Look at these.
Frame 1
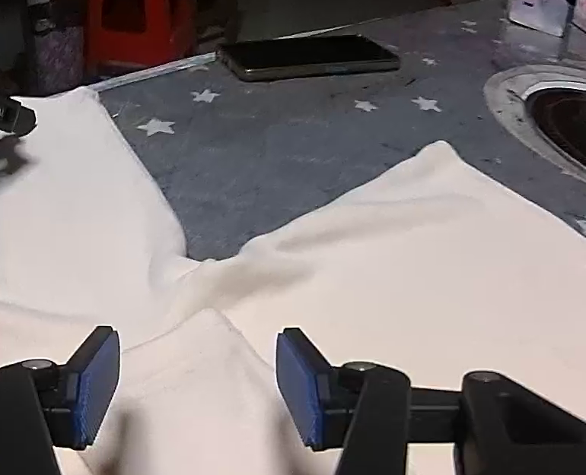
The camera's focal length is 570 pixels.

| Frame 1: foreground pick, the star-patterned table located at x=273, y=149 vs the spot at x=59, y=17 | star-patterned table located at x=273, y=149 |
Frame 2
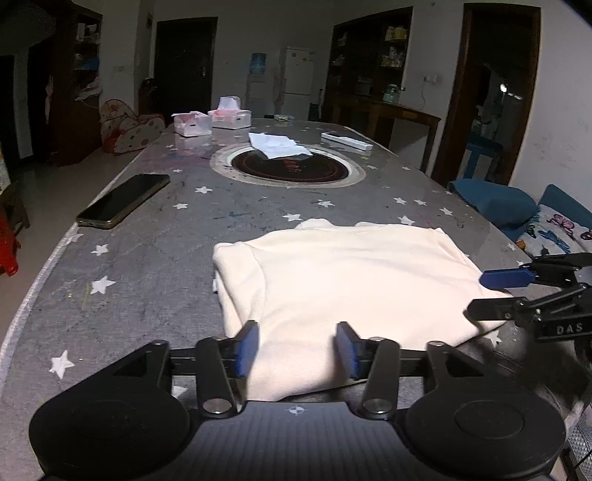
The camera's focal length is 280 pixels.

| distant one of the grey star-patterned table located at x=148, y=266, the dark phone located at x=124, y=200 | dark phone |
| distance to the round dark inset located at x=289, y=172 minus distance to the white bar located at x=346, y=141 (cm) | -23.0 |
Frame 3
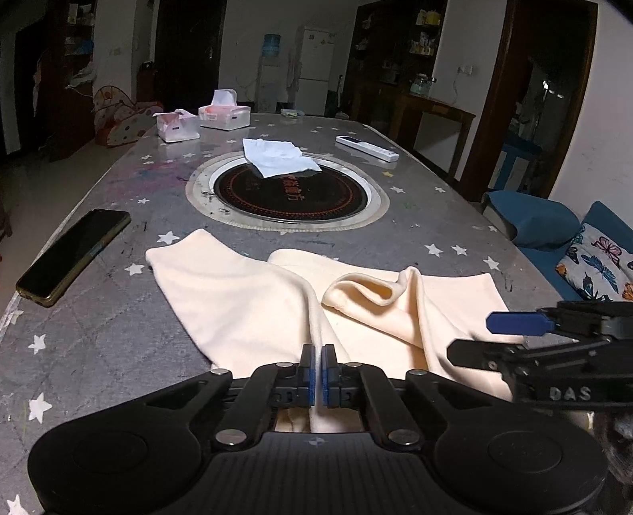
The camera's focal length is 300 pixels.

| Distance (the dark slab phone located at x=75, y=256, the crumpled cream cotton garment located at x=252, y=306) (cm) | 21.9 |
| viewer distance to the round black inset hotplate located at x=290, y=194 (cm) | 42.8 |
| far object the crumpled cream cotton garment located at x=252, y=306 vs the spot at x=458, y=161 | spot at x=458, y=161 |
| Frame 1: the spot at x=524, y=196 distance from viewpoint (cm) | 35.7 |
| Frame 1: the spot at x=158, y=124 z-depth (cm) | 37.9 |
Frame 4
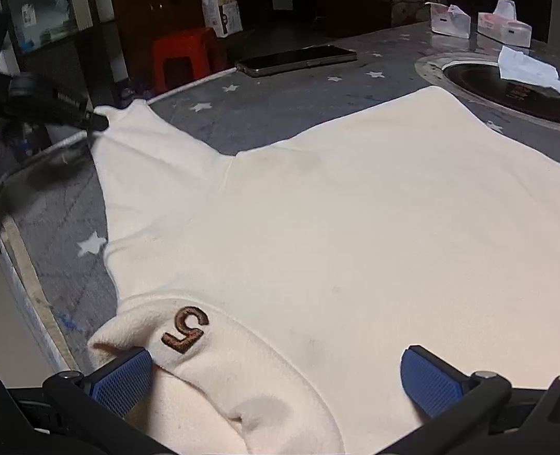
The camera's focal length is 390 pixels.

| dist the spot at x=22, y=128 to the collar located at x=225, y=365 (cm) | 28.3 |
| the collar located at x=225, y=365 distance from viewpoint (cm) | 14.1 |
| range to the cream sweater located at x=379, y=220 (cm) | 21.9 |
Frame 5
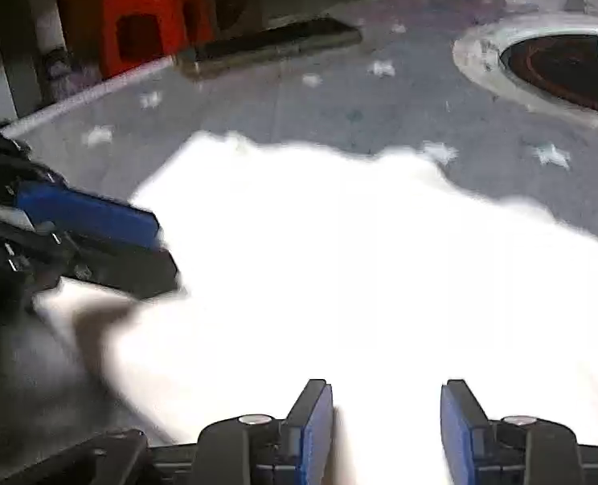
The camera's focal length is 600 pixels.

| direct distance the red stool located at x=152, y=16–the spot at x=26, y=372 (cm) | 191.6 |
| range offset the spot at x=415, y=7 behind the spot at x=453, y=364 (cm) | 43.8 |
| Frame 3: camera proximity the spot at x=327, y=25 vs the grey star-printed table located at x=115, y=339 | grey star-printed table located at x=115, y=339 |
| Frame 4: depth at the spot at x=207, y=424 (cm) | 12.7 |
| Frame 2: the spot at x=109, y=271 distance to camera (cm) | 22.5 |
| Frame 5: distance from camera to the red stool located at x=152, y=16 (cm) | 191.2 |
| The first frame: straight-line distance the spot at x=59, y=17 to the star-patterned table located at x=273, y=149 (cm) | 172.1 |
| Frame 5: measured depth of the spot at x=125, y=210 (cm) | 22.0 |
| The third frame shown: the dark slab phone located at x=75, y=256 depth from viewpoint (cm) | 24.3 |
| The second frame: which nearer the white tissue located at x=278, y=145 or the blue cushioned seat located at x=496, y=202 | white tissue |
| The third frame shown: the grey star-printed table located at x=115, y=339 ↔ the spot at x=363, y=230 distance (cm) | 29.8 |
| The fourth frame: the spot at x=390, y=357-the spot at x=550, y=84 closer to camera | spot at x=390, y=357 |
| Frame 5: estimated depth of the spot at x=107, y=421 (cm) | 20.5 |
